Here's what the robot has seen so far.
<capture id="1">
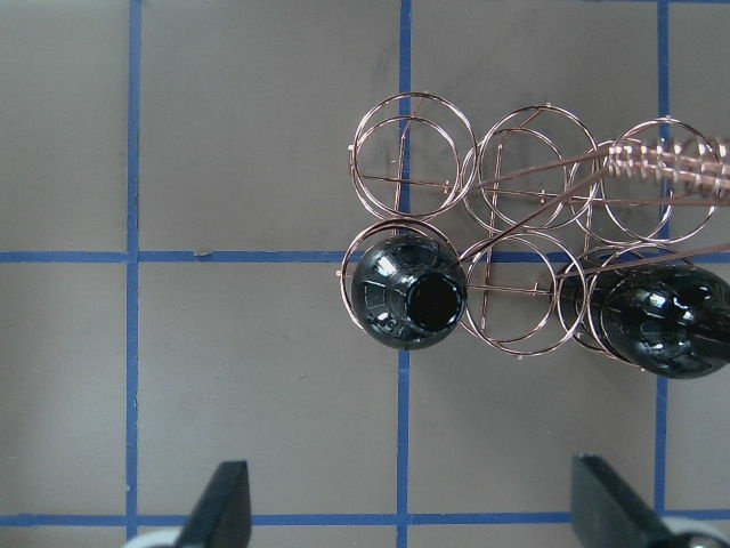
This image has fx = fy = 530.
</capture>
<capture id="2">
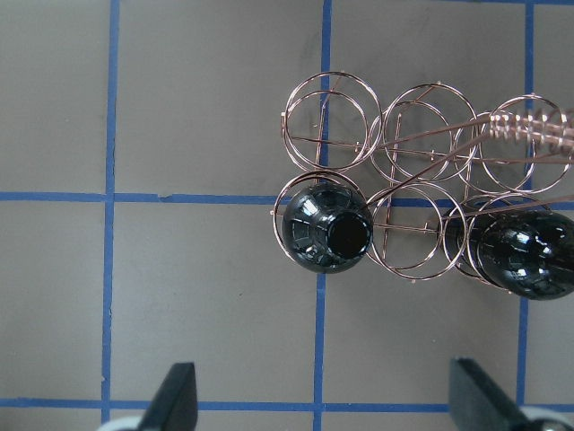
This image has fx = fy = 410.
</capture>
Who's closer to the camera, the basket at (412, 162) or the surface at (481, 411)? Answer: The surface at (481, 411)
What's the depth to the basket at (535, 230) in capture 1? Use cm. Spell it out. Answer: Forty-five centimetres
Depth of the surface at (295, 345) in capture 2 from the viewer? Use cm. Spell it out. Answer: Forty-eight centimetres
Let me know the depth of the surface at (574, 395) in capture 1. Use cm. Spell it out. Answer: Forty-eight centimetres
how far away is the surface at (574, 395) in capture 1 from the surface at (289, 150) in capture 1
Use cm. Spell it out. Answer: Thirty-four centimetres
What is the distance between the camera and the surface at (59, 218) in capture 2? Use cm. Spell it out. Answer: Forty-seven centimetres
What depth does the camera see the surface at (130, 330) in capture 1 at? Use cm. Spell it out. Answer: Forty-seven centimetres
